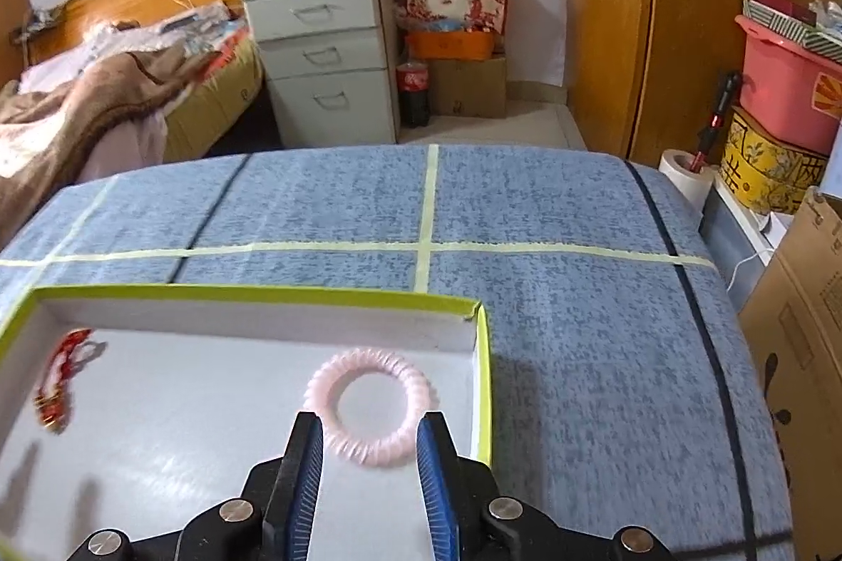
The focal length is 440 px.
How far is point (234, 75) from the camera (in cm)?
106.1
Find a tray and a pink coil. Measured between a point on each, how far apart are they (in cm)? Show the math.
Tray: at (189, 393), depth ≈ 19.8 cm
Pink coil: at (351, 364), depth ≈ 19.1 cm
Offset in the image plane ≈ 8.1 cm
Depth offset = 19.8 - 19.1 = 0.7 cm
Total distance = sqrt(offset in the image plane^2 + depth offset^2) = sqrt(8.1^2 + 0.7^2) = 8.1 cm
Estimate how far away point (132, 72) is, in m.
0.87
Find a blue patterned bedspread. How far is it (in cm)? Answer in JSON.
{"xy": [628, 412], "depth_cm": 16.2}
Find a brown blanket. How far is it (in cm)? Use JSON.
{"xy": [42, 132], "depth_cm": 85.8}
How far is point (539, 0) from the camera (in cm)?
118.0
